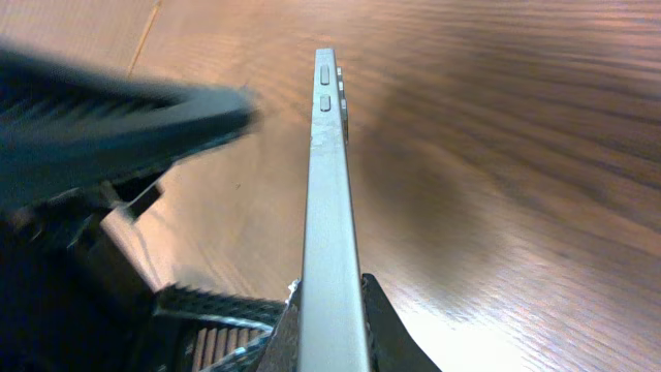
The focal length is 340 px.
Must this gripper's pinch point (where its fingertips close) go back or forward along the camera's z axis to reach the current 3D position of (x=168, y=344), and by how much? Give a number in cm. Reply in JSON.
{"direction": "forward", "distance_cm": 3.9}

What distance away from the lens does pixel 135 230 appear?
0.489m

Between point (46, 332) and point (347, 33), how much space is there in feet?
0.983

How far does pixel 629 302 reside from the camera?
0.151 m

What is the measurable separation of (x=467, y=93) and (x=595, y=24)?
74mm

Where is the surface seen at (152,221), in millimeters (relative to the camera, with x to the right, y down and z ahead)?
(-243, 52, 463)

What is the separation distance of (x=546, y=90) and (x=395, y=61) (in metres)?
0.114

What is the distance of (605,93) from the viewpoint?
176 mm

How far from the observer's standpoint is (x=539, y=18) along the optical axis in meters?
0.207

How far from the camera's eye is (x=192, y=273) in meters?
0.372

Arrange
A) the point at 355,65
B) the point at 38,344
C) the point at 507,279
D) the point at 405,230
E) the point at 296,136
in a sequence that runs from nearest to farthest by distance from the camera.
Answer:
the point at 38,344 < the point at 507,279 < the point at 405,230 < the point at 355,65 < the point at 296,136

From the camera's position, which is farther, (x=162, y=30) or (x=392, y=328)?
(x=162, y=30)

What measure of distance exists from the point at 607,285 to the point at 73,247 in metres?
0.225

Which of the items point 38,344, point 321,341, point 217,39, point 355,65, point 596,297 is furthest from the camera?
point 217,39

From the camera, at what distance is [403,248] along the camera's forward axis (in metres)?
0.225

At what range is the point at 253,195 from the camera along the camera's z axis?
339 millimetres

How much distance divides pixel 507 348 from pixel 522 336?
10 mm

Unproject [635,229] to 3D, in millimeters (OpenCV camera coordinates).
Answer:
(145, 21, 156)

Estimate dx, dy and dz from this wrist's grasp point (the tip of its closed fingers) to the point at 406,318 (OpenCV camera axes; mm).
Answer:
(50, 51, 118)

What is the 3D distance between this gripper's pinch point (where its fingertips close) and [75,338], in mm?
92

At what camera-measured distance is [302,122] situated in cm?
32.1

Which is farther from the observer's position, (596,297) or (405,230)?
(405,230)

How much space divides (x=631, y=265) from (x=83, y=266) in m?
0.230

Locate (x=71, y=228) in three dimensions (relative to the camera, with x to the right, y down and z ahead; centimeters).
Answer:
(-9.2, 1.6, 12.0)

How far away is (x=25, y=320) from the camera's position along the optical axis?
4.03 inches

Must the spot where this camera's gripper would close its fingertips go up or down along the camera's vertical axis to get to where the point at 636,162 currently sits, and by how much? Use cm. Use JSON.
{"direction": "up", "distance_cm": 4.5}
